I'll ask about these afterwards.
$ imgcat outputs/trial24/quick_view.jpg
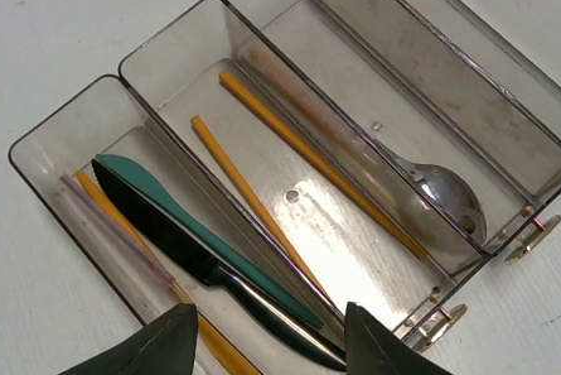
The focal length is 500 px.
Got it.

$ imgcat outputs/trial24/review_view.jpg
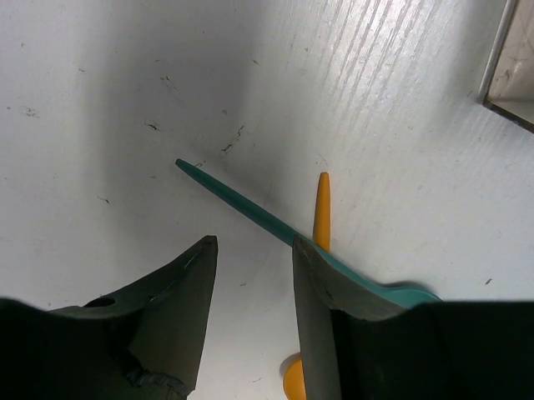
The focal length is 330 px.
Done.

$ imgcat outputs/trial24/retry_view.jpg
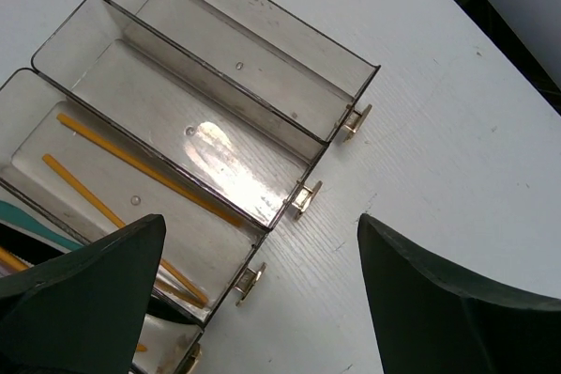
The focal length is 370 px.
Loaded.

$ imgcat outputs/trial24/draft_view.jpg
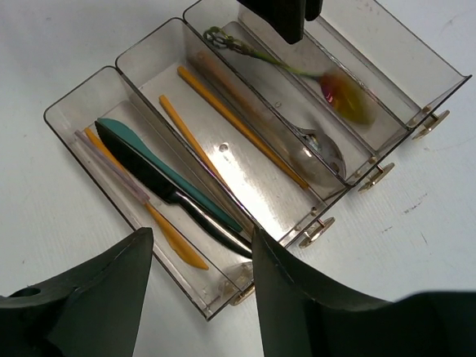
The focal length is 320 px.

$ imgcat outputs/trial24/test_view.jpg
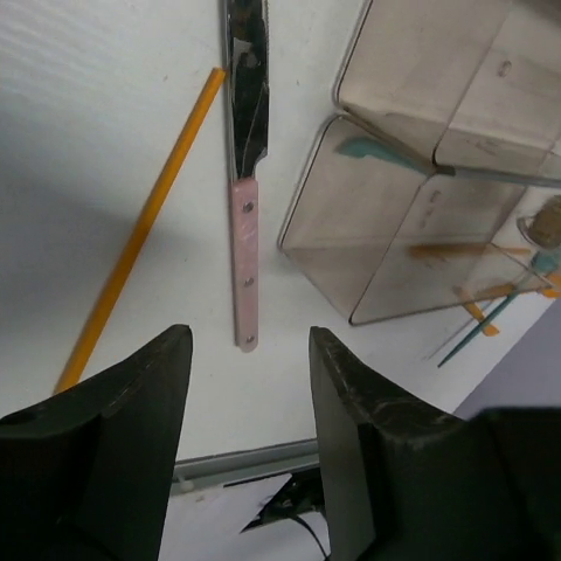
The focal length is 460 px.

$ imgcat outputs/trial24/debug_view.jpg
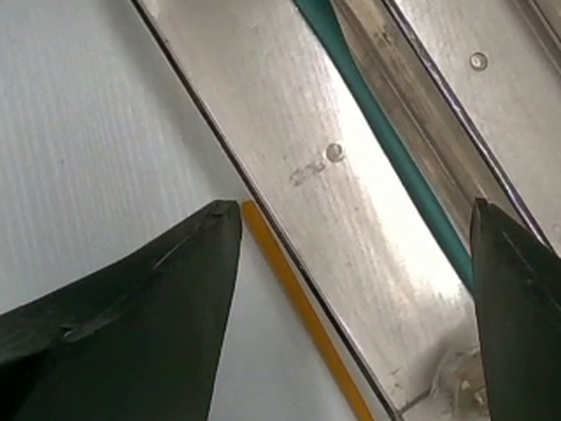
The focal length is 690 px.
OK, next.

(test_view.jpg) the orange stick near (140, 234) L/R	left
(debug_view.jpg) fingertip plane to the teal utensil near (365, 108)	0.121 m
